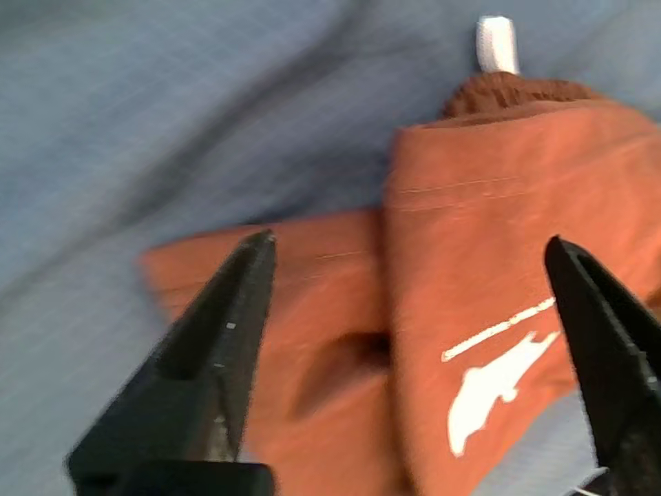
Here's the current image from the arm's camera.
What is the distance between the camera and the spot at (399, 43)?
The camera is 18.5 centimetres from the spot at (399, 43).
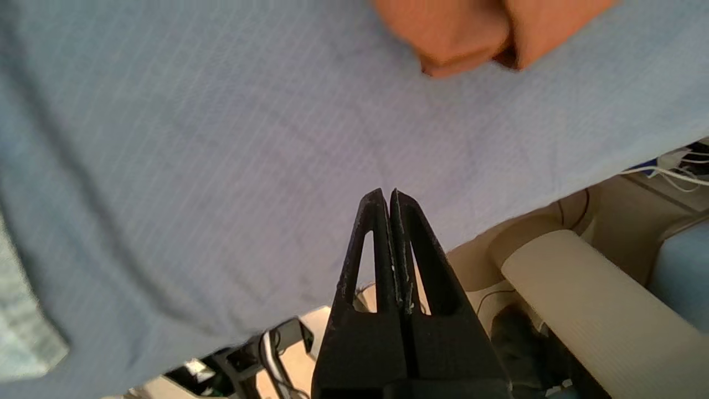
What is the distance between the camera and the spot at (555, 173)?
The camera is 32.0 centimetres from the spot at (555, 173).
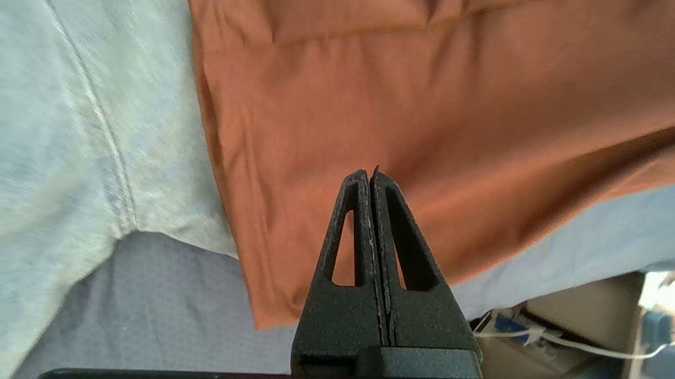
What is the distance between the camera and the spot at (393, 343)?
The camera is 7.1 centimetres from the spot at (393, 343).
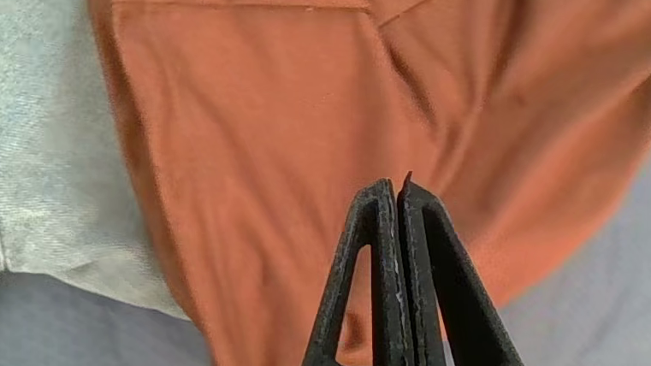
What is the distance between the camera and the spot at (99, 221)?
The camera is 25.3 centimetres from the spot at (99, 221).
